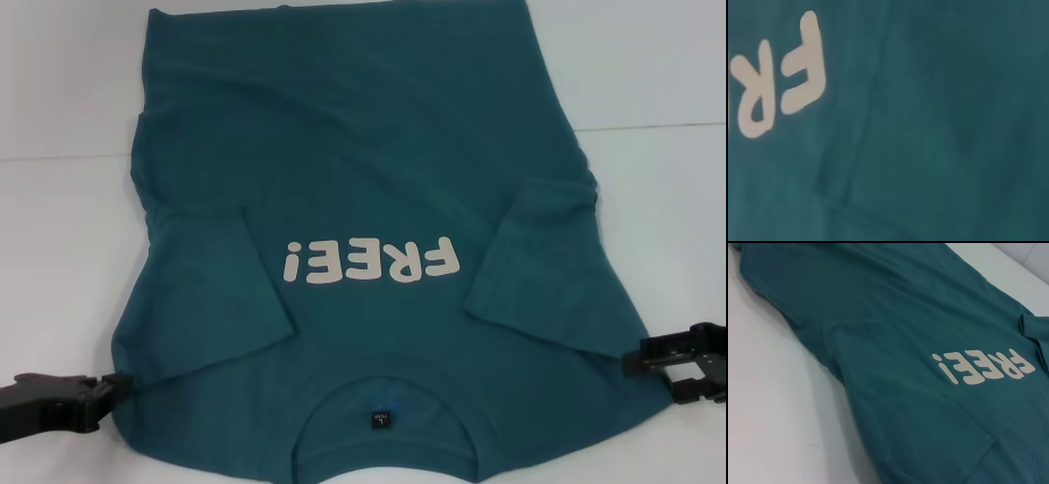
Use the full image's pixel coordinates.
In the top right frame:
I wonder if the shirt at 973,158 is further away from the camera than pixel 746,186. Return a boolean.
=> False
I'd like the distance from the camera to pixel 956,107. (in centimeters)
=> 25.4cm.
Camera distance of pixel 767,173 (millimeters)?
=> 332mm.
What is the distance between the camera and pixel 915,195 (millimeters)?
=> 262mm.
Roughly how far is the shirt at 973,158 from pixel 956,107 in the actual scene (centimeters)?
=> 2.3cm.
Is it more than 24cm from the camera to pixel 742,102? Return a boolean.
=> True
